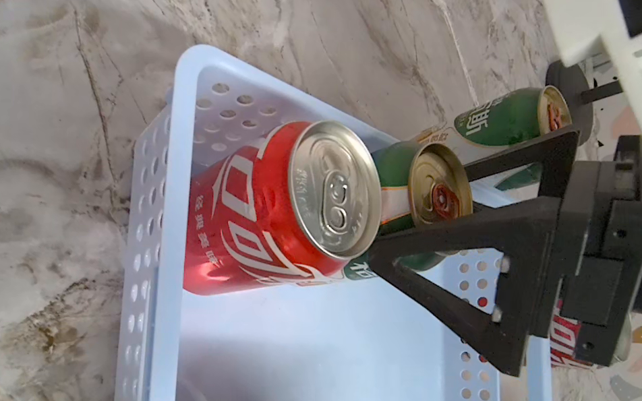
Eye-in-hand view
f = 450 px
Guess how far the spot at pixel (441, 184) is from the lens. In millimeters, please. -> 250 millimeters.
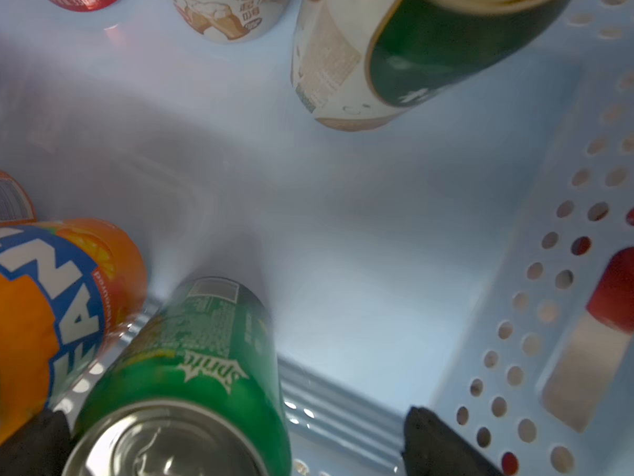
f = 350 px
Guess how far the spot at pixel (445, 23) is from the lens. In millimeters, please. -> 88 millimeters.
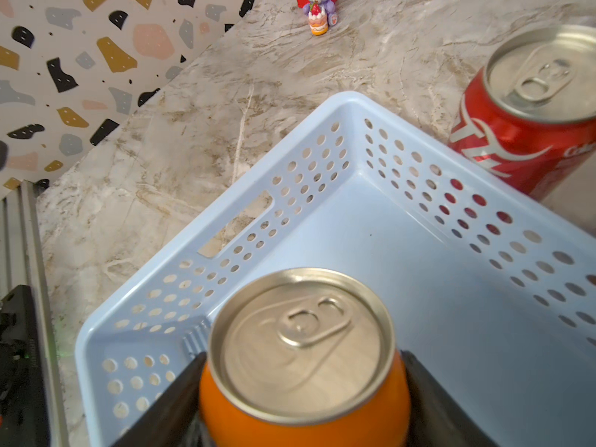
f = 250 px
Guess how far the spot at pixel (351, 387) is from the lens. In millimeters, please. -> 62 millimeters.
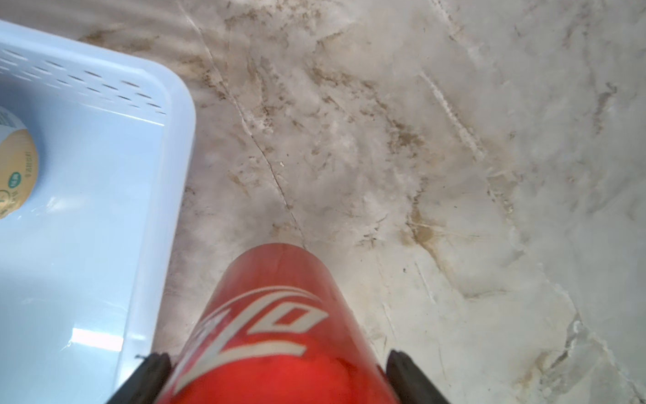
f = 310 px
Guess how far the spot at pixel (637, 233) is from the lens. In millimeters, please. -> 257 millimeters.
